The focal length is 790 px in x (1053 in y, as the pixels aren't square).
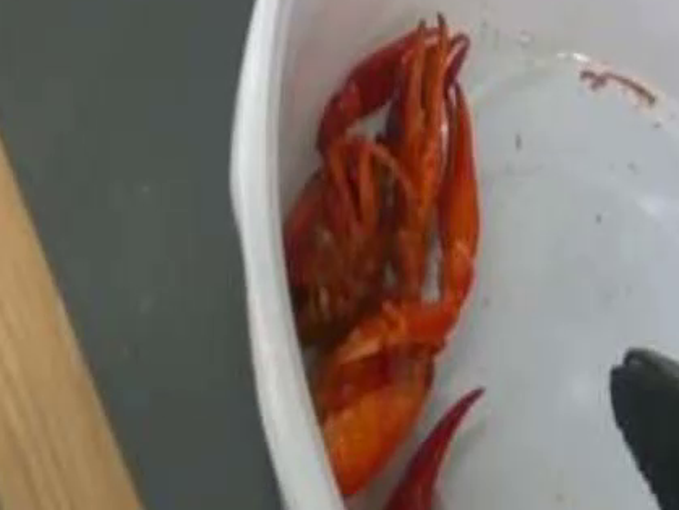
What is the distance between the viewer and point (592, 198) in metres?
0.273

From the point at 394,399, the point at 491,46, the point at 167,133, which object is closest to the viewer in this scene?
the point at 394,399

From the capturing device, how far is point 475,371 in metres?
0.241

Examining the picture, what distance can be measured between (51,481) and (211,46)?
11.4 centimetres

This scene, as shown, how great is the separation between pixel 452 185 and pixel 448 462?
60mm

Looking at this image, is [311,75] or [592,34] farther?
[592,34]

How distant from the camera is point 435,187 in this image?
23.4 cm

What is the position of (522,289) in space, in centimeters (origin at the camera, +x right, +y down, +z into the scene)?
(5.6, 0.8, 25.4)

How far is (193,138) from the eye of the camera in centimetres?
23.8

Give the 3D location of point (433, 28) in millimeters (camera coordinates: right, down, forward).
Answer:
(28, -52, 249)

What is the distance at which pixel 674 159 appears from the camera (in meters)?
0.289

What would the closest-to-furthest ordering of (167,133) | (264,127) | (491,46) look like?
(264,127), (167,133), (491,46)

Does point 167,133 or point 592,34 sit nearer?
point 167,133

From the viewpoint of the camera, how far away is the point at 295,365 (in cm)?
12.8

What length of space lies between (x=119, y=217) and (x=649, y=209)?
0.175 m

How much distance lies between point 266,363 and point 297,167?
101 mm

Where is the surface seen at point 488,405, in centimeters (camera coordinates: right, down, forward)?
(4.3, 3.4, 23.9)

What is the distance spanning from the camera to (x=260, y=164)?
5.38 inches

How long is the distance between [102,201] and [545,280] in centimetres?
13.8

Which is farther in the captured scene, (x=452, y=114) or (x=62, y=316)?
(x=452, y=114)

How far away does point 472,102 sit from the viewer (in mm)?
271

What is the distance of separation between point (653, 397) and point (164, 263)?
0.142m

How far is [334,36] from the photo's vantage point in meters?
0.210
